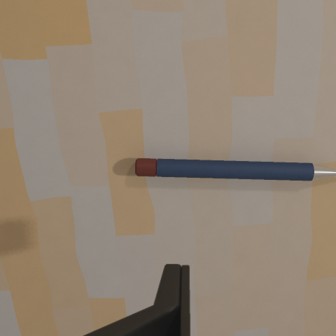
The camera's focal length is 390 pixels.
Query: What's the depth to the pen at pixel (x=232, y=169) (centimetres)? Digits only.
Result: 20
Query: Please compare the spot at (x=150, y=236) and the spot at (x=316, y=87) and say which is nearer to the camera.
Result: spot at (x=316, y=87)
Query: Checking: how far is the spot at (x=110, y=195) from my camera right now (centimetres)? Digits only.
Result: 21
Query: From the camera's point of view, which is nearer: the spot at (x=215, y=254) or the spot at (x=287, y=106)?
Result: spot at (x=287, y=106)
